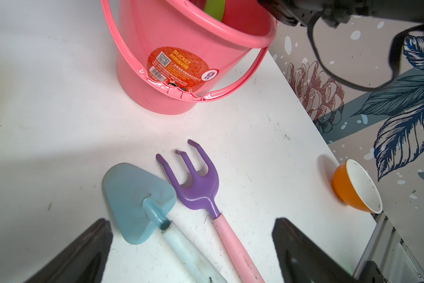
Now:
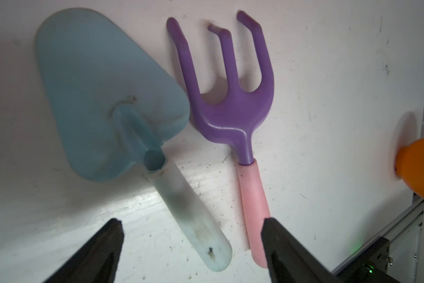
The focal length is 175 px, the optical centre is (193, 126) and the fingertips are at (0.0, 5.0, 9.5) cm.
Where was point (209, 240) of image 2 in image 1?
[207, 271]
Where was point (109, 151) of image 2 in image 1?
[143, 223]
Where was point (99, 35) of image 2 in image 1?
[130, 172]
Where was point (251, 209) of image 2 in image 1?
[232, 251]
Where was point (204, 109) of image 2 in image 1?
[183, 191]
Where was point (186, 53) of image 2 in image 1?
[168, 167]
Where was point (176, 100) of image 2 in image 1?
[169, 190]
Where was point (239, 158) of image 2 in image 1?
[211, 215]
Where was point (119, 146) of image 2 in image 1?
[147, 220]
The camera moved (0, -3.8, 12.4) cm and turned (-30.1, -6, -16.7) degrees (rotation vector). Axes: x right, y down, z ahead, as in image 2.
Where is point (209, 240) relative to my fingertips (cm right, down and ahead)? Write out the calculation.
In image 1: (207, 271)
Lens distortion: small
Without the rotation = (207, 271) rotated by (30.1, 6, 16.7) degrees = (199, 157)
Parallax in y = 157 − 240 = -83 px
Pixels from centre = 157 − 126 = 31 px
Depth = (focal length × move down − pixels from centre × move ahead) / parallax = (175 × (-3.8) − 31 × 12.4) / (-83) = (-665 − 384.4) / (-83) = -1049.4 / (-83) = 12.6 cm
Right of the camera ≈ 1.2 cm
Down from the camera ≈ 7.7 cm
Offset = (right, down, depth) − fingertips = (1.2, 7.7, 12.6) − (0.0, 5.0, 9.5) = (1.2, 2.7, 3.1) cm
Between the fingers? no
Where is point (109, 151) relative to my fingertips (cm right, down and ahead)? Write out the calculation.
In image 1: (143, 223)
Lens distortion: small
Without the rotation = (143, 223) rotated by (30.1, 6, 16.7) degrees = (157, 110)
Parallax in x = 157 − 109 = 48 px
Pixels from centre = 157 − 193 = -36 px
Depth = (focal length × move right − pixels from centre × move ahead) / parallax = (175 × 0 − (-36) × 12.4) / 48 = (0 − (-446.4)) / 48 = 446.4 / 48 = 9.3 cm
Right of the camera = (x − centre x) × depth / focal length = (109 − 193) × 9.3 / 175 = -4.5 cm
Down from the camera = (y − centre y) × depth / focal length = (151 − 126) × 9.3 / 175 = 1.3 cm
Offset = (right, down, depth) − fingertips = (-4.5, 1.3, 9.3) − (0.0, 5.0, 9.5) = (-4.5, -3.7, -0.2) cm
Between the fingers? no
